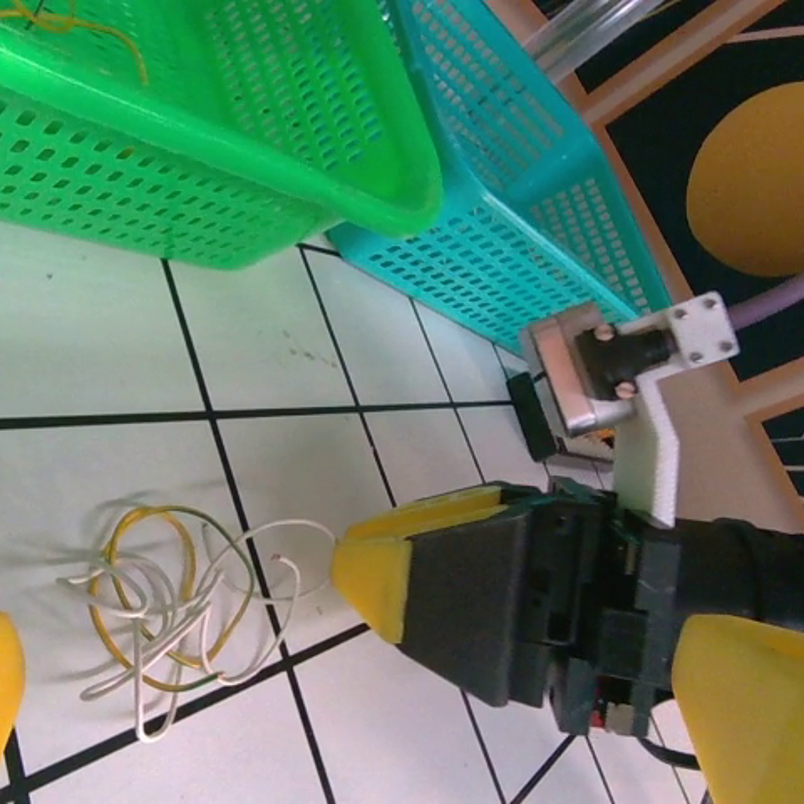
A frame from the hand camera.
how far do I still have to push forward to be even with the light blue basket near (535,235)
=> 0.275 meters
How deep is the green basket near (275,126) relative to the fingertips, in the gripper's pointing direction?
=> 0.290 meters
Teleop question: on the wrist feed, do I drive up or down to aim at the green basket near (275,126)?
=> up
